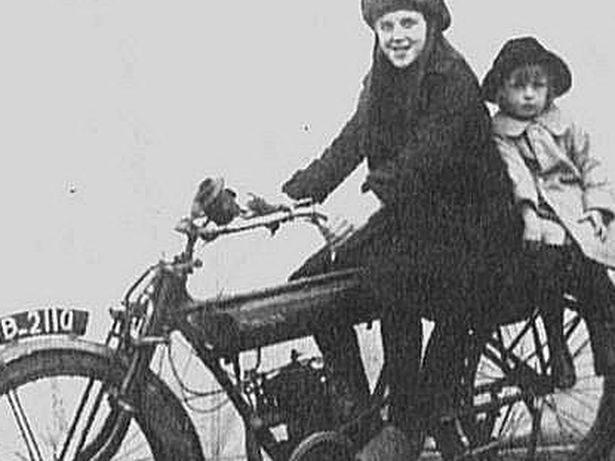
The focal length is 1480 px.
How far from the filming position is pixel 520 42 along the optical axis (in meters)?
3.88

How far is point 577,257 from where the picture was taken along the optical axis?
155 inches

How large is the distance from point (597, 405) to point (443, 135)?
88 centimetres

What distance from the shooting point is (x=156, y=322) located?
11.8 ft

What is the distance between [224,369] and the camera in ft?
12.3

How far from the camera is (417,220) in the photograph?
3.80 metres

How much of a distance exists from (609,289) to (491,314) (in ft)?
1.18

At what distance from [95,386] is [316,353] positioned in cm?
57

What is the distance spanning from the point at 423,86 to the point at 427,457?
0.99m

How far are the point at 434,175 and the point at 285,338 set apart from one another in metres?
0.56

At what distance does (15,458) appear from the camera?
12.6ft

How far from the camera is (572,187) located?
3949 mm

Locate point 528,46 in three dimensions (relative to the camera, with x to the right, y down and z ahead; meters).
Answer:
(0.57, -0.48, 3.88)

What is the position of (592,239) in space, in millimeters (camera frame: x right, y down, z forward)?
(751, 23, 3966)

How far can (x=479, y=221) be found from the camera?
3840mm

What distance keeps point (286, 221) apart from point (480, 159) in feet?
1.72

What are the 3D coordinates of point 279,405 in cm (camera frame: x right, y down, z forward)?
(-7, 44, 377)

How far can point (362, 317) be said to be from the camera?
3.80 m
